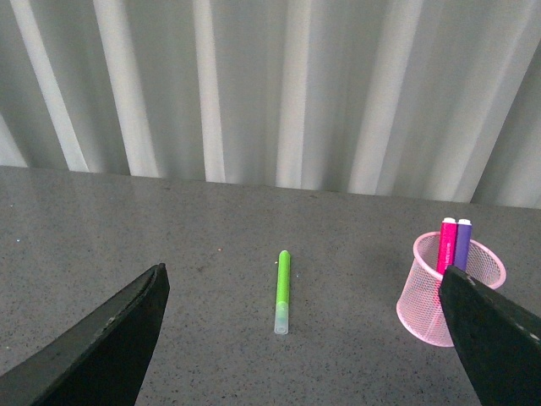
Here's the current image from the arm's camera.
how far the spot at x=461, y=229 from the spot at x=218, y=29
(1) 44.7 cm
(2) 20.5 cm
(1)
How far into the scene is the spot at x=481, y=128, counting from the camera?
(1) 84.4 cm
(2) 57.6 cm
(2)
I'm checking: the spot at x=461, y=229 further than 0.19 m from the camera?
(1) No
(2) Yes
(2)
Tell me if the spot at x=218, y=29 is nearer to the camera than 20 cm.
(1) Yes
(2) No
(2)
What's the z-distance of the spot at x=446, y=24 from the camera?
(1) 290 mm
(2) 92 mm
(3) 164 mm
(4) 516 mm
(4)
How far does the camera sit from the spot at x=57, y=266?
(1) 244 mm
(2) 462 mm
(2)
